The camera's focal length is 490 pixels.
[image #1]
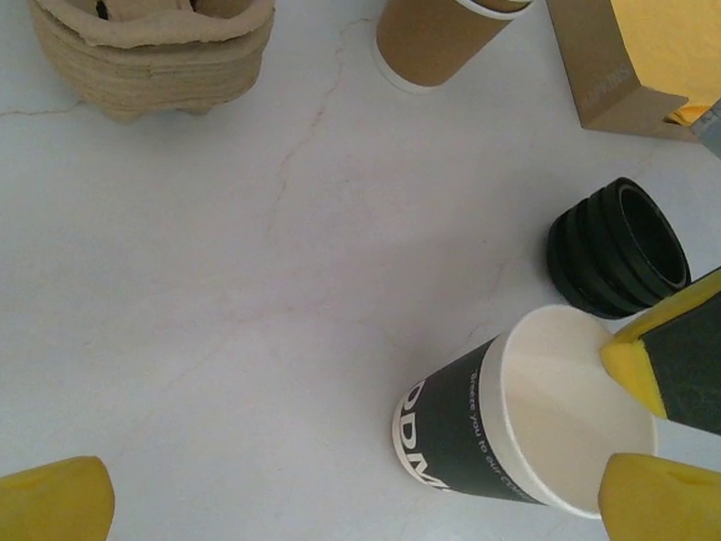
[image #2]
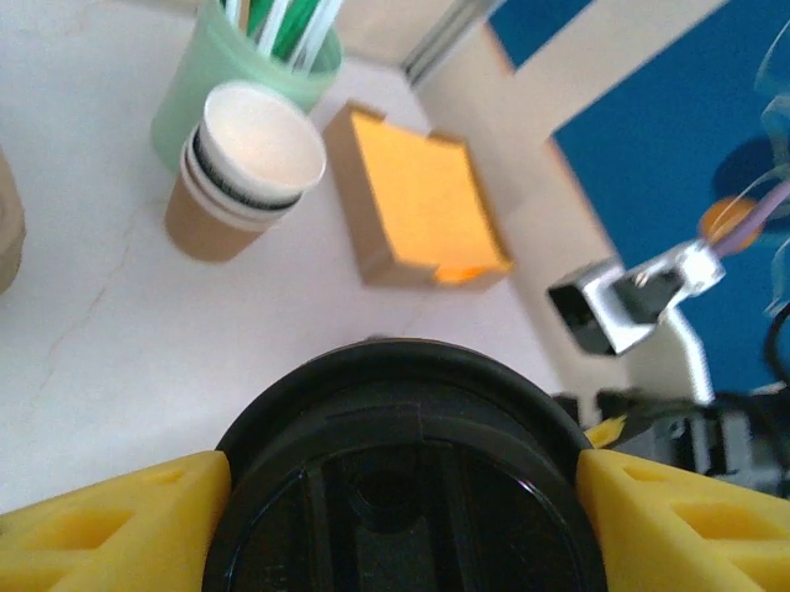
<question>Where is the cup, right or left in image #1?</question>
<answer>right</answer>
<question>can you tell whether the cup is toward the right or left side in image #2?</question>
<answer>left</answer>
